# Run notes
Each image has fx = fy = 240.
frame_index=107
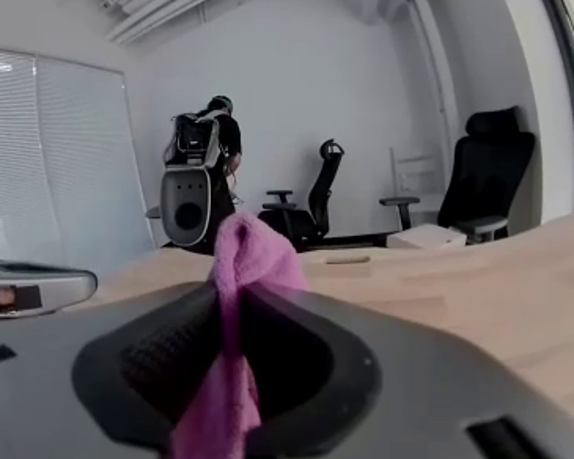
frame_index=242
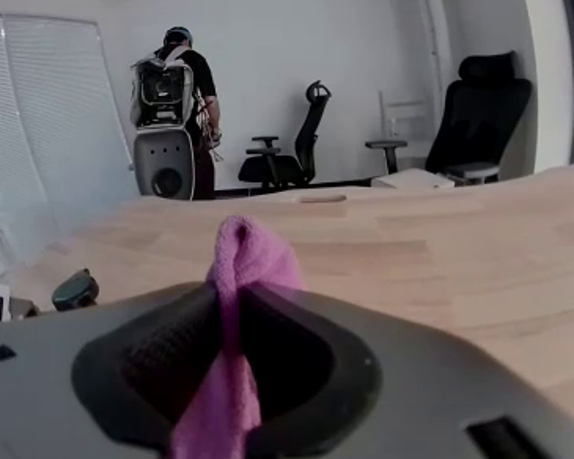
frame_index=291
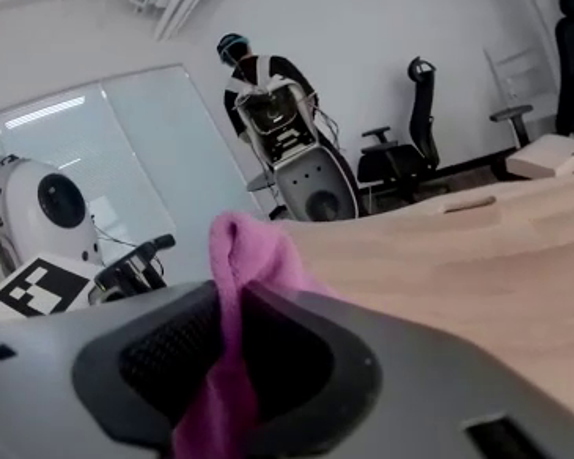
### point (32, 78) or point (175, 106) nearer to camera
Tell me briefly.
point (32, 78)

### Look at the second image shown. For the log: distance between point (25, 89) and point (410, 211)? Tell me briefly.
roughly 2.62 metres

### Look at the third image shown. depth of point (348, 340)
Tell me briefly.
Close to 0.08 metres.

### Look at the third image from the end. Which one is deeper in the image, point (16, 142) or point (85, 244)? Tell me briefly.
It would be point (85, 244).

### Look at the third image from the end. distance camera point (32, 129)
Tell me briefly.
1.15 metres, roughly.

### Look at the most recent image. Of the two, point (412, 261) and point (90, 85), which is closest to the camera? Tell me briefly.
Point (412, 261), by the look of it.

